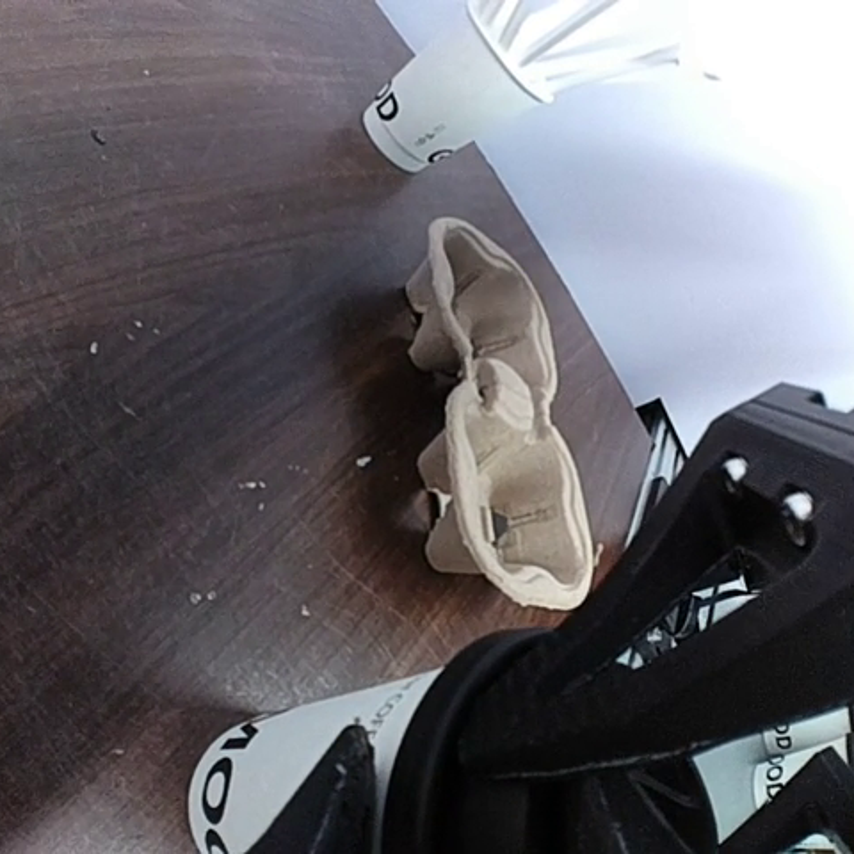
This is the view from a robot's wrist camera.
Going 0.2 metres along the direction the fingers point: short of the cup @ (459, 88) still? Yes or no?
Yes
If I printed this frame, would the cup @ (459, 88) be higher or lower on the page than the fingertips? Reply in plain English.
In the frame, the cup @ (459, 88) appears higher than the fingertips.
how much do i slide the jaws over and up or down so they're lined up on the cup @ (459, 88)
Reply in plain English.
In the wrist camera view, aligning the jaws with the cup @ (459, 88) takes a move of 0.006 metres to the left and 0.154 metres up.
